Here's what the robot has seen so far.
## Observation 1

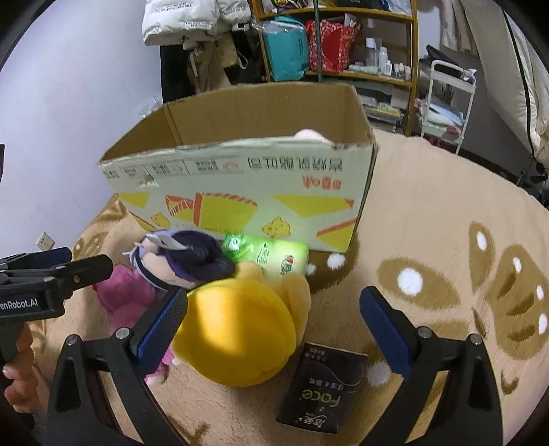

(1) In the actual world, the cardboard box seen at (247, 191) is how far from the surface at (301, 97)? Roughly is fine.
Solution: 14 centimeters.
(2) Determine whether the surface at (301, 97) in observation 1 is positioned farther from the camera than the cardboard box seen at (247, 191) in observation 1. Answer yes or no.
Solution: Yes.
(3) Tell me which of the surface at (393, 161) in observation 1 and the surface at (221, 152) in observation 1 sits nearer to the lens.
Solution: The surface at (221, 152) in observation 1.
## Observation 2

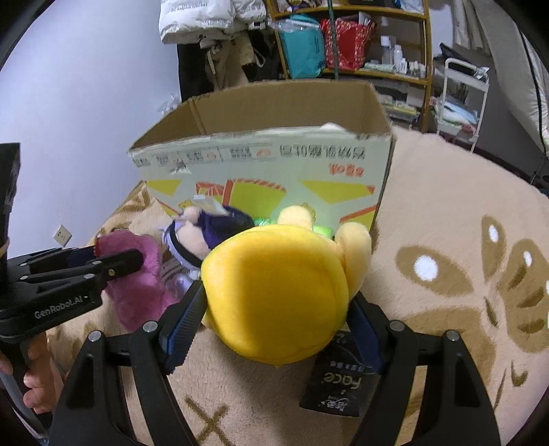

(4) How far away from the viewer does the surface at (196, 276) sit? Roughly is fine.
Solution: 20 centimeters.
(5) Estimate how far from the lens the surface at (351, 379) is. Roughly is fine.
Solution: 11 centimeters.
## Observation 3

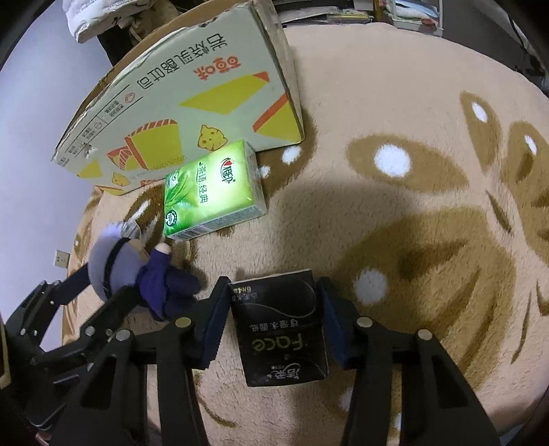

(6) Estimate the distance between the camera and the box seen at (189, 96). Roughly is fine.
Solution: 10 centimeters.
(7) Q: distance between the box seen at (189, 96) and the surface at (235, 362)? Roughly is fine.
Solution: 17 centimeters.
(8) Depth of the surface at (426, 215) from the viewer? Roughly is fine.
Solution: 11 centimeters.
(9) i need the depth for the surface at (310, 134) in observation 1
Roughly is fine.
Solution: 17 centimeters.
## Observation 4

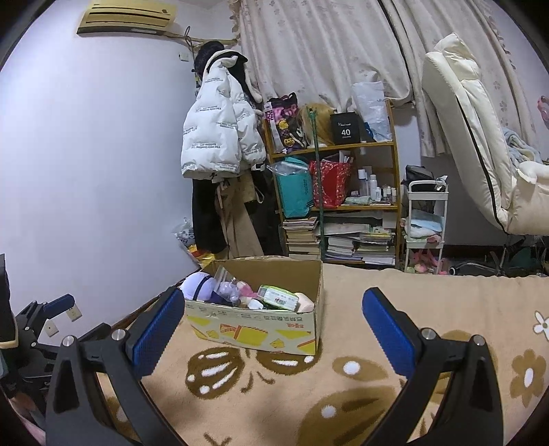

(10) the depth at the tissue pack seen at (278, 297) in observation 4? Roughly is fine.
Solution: 31 centimeters.
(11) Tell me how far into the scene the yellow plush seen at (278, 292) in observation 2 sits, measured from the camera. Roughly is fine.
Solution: 9 centimeters.
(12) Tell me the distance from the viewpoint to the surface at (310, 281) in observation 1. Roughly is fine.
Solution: 18 centimeters.
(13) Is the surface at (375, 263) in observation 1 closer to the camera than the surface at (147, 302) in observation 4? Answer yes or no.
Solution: Yes.
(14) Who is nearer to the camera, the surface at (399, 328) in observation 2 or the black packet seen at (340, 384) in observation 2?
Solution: The surface at (399, 328) in observation 2.
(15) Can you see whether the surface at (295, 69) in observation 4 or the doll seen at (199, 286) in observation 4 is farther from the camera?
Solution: The surface at (295, 69) in observation 4.
